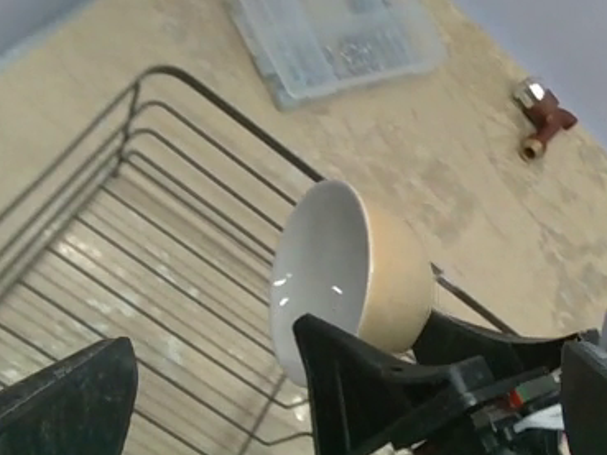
Report the depth value at the spot at <245, 13>. I need it in centimeters. Just the number.
64.4

How do the spot at <380, 104> and the spot at <336, 416> compare, which is closer to the camera?
spot at <336, 416>

Given the spot at <2, 299> and the spot at <319, 114>, return the one closer to the camera.
spot at <2, 299>

If I'm looking through this camera, how far away is the spot at <293, 97> (centimeters)? Just the number.
65.1

At what distance from the camera does the spot at <120, 360> appear (centimeters)? Just the number.
14.2

what is distance between the spot at <380, 104> and the spot at <2, 299>
I need it in centimeters. Just the number.
40.2

